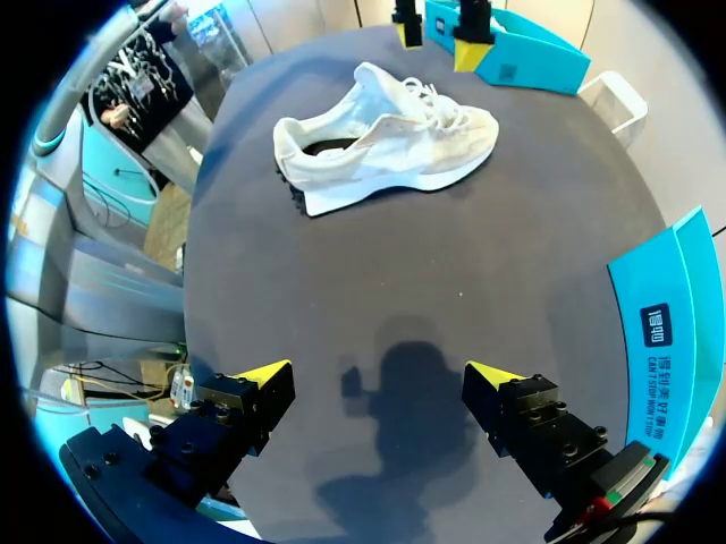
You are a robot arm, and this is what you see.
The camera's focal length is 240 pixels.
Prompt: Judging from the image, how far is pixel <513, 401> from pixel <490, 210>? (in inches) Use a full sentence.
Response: Pixel <513, 401> and pixel <490, 210> sit about 10.1 inches from each other.

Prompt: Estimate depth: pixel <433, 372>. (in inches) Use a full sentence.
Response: Pixel <433, 372> has a depth from the camera of 9.2 inches.

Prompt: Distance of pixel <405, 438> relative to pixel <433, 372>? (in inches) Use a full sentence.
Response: Between pixel <433, 372> and pixel <405, 438>, the distance is 3.3 inches.

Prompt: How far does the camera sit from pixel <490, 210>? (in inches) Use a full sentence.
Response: The distance from the camera to pixel <490, 210> comes out to 10.6 inches.

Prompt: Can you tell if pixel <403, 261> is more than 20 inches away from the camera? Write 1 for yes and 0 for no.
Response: 0

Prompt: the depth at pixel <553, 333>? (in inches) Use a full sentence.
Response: The image puts pixel <553, 333> at a depth of 8.8 inches.

